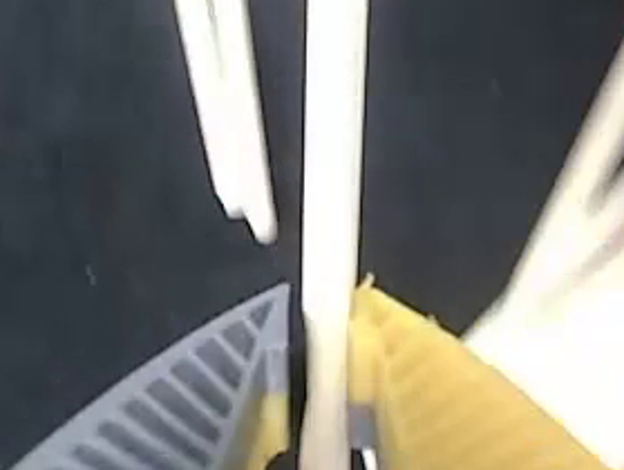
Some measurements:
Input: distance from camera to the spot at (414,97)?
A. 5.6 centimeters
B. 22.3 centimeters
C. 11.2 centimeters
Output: B
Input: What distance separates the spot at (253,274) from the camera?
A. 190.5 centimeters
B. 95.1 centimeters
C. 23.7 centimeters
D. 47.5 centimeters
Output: C
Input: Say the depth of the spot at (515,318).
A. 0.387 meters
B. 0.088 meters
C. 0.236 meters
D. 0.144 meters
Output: C
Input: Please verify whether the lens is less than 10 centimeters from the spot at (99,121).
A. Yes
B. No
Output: B
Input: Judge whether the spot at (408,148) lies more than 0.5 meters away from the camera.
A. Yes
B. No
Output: B
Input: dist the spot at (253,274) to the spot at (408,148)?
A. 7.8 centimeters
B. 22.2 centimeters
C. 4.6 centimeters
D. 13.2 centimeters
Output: C
